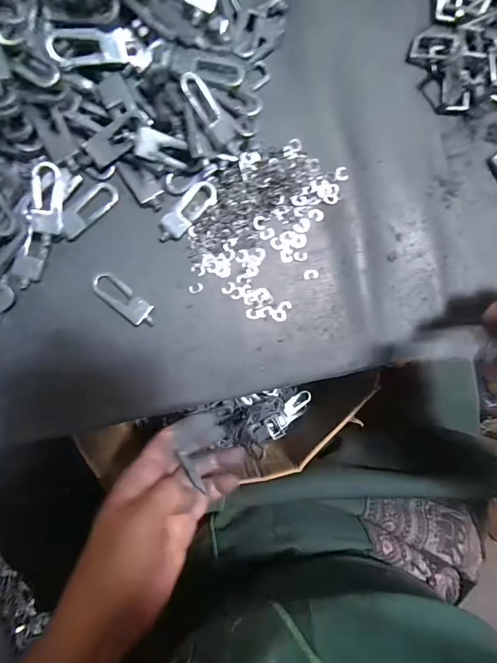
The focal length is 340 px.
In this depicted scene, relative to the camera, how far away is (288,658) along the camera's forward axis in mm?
164

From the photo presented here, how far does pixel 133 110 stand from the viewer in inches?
7.58

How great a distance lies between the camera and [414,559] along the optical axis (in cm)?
31.8

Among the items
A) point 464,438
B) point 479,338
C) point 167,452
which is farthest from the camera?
point 464,438

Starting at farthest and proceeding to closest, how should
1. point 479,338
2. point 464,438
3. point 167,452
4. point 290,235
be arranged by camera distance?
point 464,438 → point 167,452 → point 290,235 → point 479,338

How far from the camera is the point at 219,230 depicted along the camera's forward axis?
0.689ft

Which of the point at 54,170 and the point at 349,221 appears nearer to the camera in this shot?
the point at 54,170

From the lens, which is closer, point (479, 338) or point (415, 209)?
point (479, 338)

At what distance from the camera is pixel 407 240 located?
0.747ft

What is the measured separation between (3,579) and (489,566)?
149.2cm

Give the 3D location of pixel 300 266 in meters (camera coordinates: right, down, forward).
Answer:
(0.033, -0.041, 0.220)

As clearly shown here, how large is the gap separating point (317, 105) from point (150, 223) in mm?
131

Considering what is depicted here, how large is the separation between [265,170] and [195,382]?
13.6 cm

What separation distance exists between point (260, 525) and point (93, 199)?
11.29 inches

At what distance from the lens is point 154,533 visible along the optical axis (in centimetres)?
21.8

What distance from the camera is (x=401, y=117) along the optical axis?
226 mm

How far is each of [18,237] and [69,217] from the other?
0.03 metres

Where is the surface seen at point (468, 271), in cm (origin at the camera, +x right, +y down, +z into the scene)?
(14.9, -4.0, 23.2)

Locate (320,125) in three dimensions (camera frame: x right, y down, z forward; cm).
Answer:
(4.6, -13.1, 21.9)

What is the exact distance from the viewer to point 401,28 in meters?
0.22

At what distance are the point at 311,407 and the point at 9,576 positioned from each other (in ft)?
2.85

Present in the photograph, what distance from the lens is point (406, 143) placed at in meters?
0.23

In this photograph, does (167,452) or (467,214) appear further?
(167,452)
